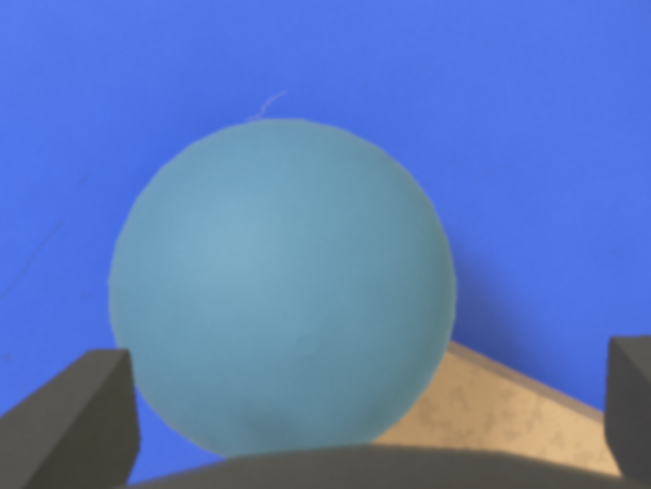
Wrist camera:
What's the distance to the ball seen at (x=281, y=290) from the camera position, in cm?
13 centimeters
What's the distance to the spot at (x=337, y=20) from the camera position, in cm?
19 centimeters
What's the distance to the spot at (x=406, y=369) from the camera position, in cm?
15 centimeters
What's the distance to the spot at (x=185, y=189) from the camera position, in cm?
14 centimeters
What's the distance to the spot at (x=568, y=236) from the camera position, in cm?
22 centimeters
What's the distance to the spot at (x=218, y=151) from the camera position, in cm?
15 centimeters
